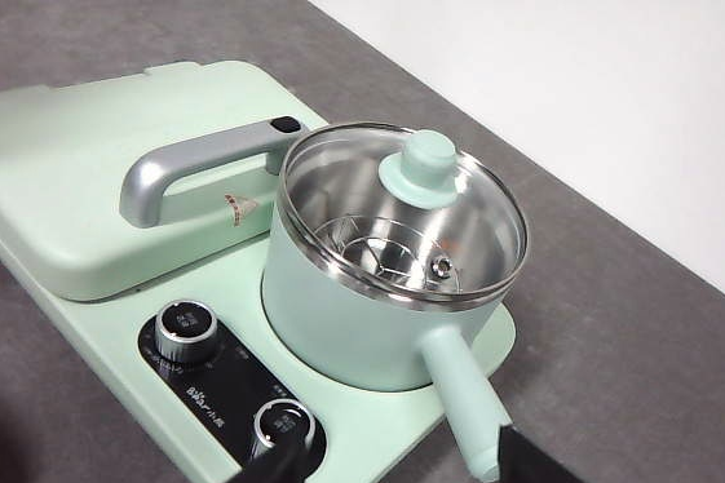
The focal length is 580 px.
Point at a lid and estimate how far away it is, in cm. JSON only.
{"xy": [455, 242], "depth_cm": 39.4}
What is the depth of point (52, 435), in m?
0.345
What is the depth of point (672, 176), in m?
0.656
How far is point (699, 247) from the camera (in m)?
0.669
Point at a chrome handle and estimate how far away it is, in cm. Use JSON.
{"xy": [178, 160], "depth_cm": 34.5}
